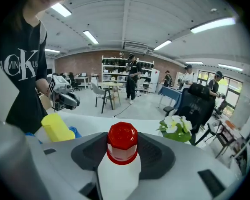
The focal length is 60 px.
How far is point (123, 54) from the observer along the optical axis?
11.276ft

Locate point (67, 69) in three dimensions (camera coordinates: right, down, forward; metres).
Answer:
(-4.340, -2.347, 3.479)

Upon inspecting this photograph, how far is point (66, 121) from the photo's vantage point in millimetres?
261

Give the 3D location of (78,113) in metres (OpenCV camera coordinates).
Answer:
(-1.317, 0.365, 1.499)

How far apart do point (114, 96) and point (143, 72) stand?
2.69 m

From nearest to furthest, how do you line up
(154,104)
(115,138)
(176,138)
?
1. (115,138)
2. (176,138)
3. (154,104)

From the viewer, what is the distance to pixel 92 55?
3.42 m

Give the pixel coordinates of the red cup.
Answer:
(123,142)

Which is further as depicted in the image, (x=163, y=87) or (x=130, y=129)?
(x=163, y=87)

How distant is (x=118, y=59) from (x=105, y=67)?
102.8 cm

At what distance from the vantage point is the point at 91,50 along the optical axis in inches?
127.33

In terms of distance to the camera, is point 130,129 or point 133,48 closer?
point 130,129

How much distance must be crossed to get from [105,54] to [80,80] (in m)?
2.47

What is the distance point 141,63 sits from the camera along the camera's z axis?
3.31m

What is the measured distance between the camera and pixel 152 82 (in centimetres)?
377.0

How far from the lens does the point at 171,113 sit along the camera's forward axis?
5.454ft

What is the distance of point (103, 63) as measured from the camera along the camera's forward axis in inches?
125.89

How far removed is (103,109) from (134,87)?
1325mm
